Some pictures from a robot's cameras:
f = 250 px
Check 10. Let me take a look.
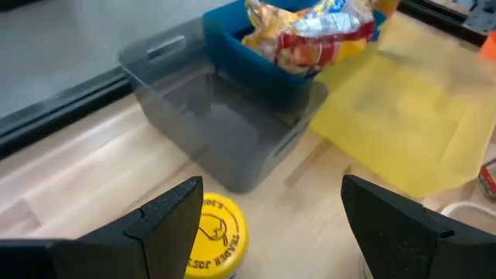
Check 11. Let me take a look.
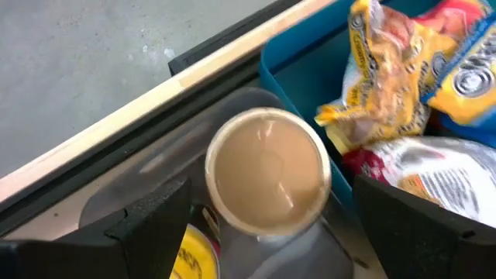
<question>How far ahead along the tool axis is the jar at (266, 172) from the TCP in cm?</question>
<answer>0.6 centimetres</answer>
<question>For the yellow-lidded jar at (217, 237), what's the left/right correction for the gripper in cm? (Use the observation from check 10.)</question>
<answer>left by 2.8 centimetres</answer>
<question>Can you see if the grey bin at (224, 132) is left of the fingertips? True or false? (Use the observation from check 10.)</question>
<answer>true</answer>
